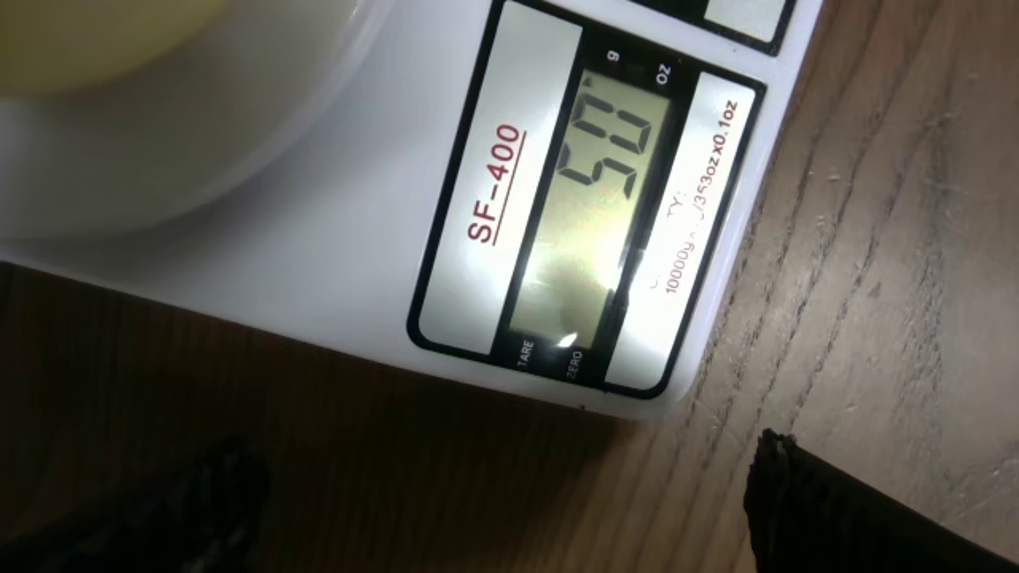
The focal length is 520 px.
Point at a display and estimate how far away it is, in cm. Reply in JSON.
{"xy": [616, 118], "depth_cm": 10.0}
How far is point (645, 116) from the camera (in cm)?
10.0
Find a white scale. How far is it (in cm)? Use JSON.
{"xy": [483, 239], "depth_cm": 9.9}
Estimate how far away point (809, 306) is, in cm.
12.5
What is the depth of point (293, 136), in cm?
8.9
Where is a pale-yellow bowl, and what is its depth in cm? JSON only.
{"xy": [75, 42], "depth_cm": 7.4}
